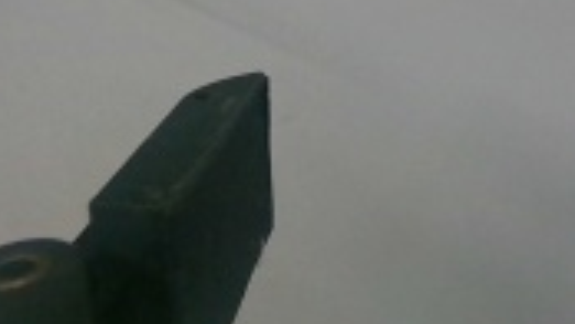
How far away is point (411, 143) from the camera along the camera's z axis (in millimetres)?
198

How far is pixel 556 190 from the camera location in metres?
0.18

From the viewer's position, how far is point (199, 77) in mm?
221

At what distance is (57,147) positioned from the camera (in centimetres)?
21.9

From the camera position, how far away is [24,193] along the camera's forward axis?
21.3 cm

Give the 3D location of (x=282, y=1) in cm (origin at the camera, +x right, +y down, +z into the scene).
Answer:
(-0.1, -5.1, 23.0)

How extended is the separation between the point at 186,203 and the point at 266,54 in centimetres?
15.1

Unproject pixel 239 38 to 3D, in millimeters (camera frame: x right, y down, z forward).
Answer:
(-14, -39, 226)

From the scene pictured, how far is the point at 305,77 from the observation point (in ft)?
0.70

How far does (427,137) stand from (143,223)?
137mm

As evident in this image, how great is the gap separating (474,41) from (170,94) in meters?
0.09

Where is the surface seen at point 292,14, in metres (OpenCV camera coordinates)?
(0.002, -0.047, 0.227)

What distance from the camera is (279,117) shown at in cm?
21.0

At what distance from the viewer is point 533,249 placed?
17.7 cm

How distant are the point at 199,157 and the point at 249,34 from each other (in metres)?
0.15

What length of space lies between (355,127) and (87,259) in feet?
0.45

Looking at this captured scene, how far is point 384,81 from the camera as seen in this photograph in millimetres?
209

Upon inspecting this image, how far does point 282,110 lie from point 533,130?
72 millimetres
